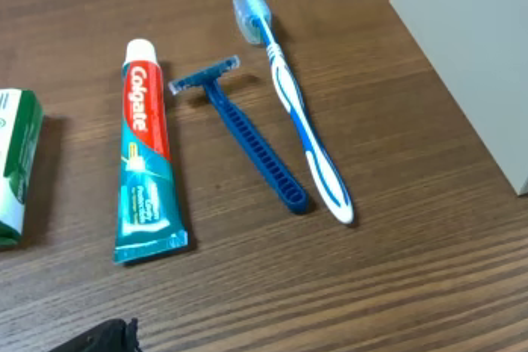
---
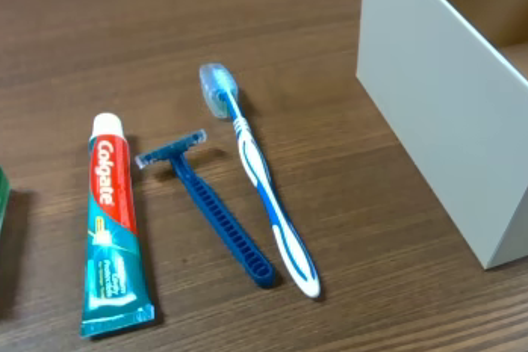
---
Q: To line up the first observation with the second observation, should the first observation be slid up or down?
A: down
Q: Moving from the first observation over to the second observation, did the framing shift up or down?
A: up
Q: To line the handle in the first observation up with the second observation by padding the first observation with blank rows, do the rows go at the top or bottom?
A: top
